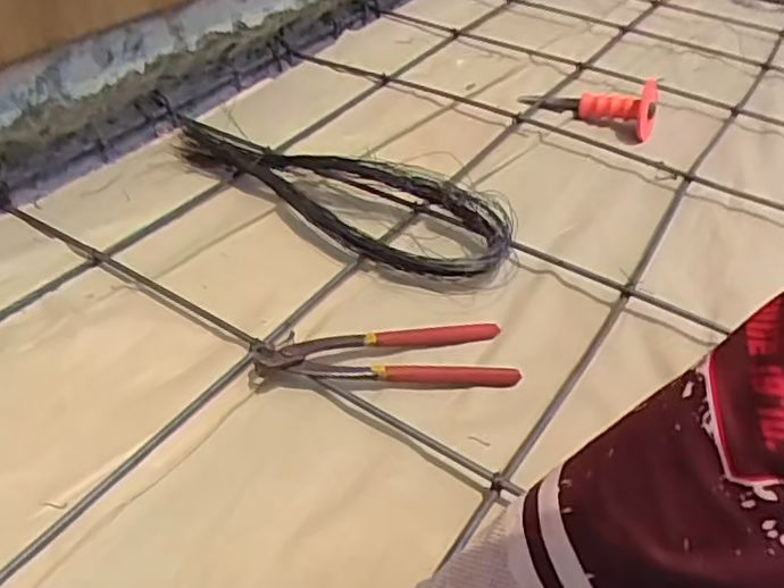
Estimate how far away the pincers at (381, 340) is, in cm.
60.9
